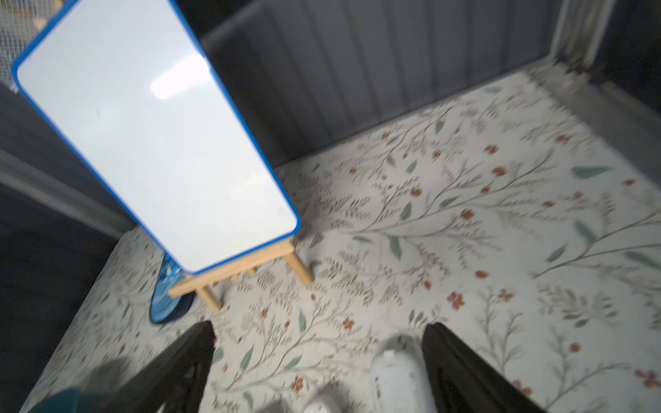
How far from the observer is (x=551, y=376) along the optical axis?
0.648 ft

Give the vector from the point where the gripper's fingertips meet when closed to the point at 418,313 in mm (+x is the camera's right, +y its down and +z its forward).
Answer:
(112, 68, 171)

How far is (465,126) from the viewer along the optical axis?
0.376 m

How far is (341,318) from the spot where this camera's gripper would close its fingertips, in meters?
0.227

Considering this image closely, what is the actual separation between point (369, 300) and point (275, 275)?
0.542 feet

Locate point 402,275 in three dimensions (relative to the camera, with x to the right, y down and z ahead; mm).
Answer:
(105, 87, 297)

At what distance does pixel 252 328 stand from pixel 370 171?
0.309 meters

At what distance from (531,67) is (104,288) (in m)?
1.054

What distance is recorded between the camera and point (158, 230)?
0.322 metres

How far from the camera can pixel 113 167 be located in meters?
0.286

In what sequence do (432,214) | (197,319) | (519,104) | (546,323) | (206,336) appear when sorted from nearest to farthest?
(206,336) < (546,323) < (432,214) < (519,104) < (197,319)

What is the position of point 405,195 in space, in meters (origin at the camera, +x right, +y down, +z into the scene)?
(0.132, -0.011, 0.358)

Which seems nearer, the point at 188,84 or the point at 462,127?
the point at 188,84

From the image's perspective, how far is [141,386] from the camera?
0.198 feet

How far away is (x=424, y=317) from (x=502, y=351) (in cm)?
7.0

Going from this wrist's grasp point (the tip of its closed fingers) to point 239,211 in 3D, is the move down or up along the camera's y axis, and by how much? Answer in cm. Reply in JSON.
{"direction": "up", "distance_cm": 4.0}

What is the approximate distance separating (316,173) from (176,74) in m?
0.293

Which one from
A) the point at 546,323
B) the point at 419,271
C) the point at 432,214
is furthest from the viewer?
the point at 432,214

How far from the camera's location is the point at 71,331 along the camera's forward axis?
1.900 feet

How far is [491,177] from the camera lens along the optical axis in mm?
312

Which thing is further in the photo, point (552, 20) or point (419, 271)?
point (552, 20)

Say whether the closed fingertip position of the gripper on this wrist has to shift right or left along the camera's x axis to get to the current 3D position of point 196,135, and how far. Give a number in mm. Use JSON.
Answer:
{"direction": "left", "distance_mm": 138}

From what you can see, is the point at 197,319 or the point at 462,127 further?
the point at 197,319

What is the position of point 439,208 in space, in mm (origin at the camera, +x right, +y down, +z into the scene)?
(165, 7, 322)

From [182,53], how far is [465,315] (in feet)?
1.238

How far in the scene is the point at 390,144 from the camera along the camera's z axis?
0.432m

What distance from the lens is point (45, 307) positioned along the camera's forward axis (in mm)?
599
